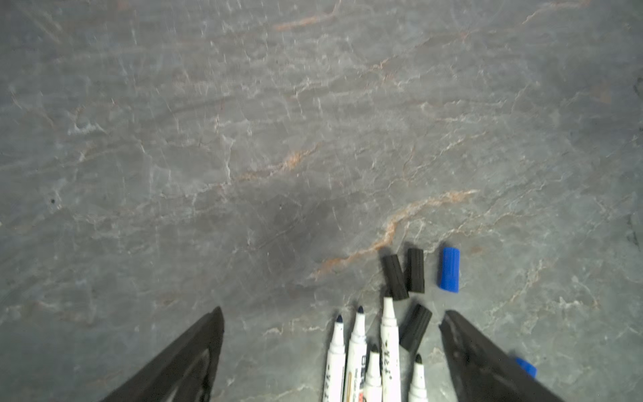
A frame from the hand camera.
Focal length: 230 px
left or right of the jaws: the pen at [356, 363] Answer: Right
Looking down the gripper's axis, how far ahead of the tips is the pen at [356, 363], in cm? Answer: 3.6 centimetres
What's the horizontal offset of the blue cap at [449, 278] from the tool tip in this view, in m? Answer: Right: 0.106 metres
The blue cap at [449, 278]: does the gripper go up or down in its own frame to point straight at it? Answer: Down
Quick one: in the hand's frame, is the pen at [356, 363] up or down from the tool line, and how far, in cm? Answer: Down: 8.9 centimetres
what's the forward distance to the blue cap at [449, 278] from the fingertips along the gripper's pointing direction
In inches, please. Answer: 3.1 inches
